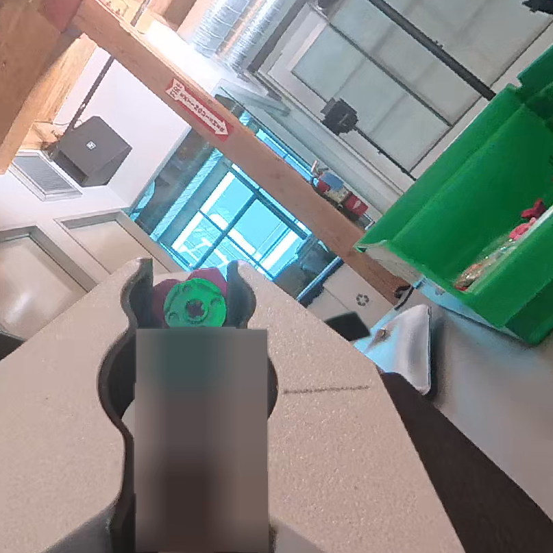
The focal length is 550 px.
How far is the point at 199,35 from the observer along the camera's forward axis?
15.529 ft

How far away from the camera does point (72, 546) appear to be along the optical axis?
62 mm

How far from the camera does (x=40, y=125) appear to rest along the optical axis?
4.368 metres

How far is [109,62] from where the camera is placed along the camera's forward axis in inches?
160.42

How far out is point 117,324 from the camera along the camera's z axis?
10.4cm
